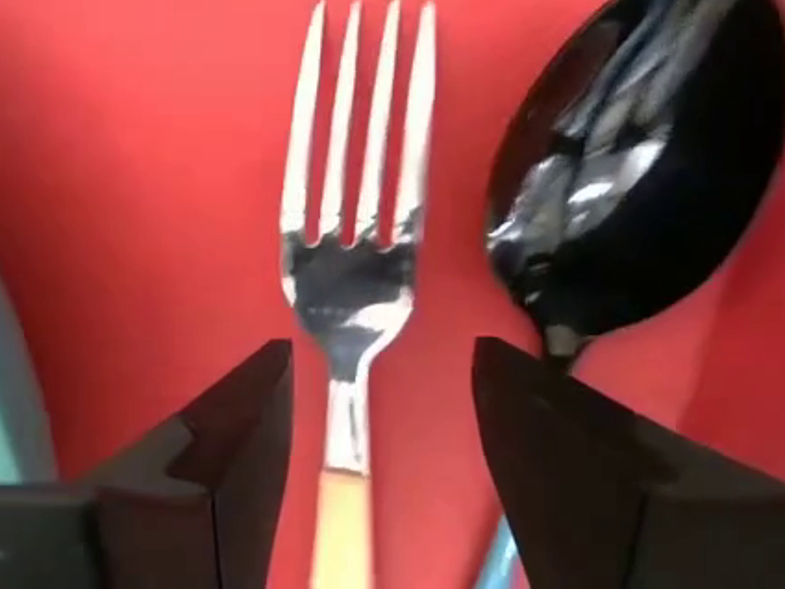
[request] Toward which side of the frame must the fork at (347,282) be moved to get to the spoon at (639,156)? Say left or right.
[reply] right
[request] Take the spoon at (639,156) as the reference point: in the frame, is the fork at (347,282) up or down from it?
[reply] down
